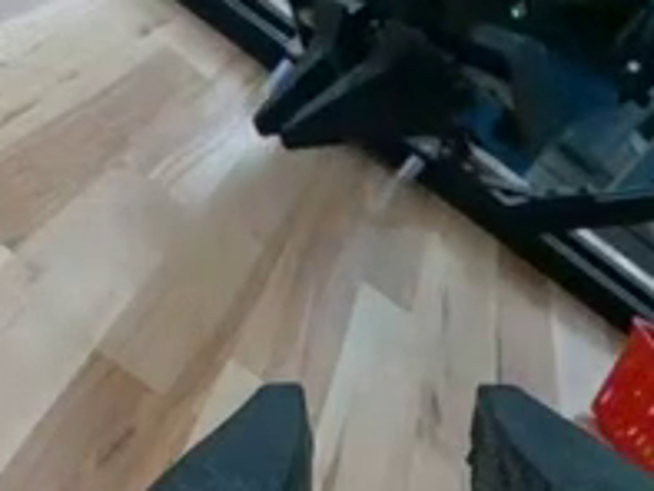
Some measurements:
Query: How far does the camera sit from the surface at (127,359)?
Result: Around 37.8 cm.
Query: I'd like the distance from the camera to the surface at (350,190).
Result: Around 64.9 cm.
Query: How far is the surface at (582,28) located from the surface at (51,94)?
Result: Around 24.7 cm.
